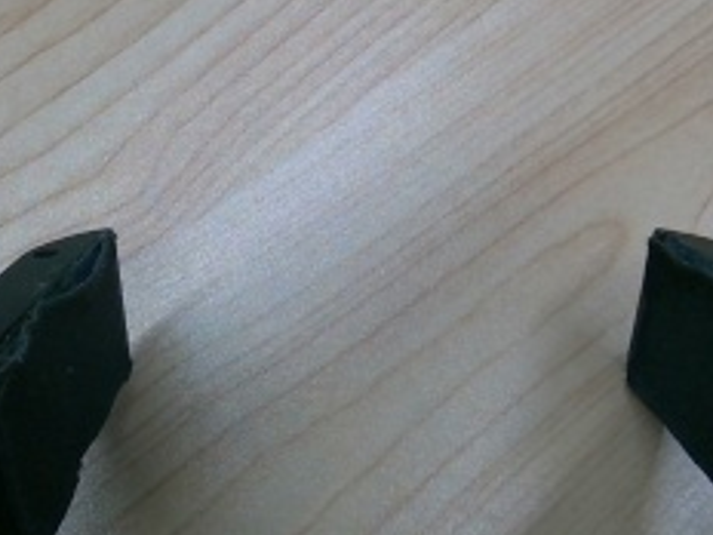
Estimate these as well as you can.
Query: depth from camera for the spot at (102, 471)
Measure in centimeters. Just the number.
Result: 9.4
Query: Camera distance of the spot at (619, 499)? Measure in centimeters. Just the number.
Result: 9.5
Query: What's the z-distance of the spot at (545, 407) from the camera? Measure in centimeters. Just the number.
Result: 10.0
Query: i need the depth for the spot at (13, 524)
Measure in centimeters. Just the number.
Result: 6.2
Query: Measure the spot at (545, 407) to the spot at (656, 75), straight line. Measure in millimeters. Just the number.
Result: 70
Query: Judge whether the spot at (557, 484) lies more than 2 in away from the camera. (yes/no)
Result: Yes
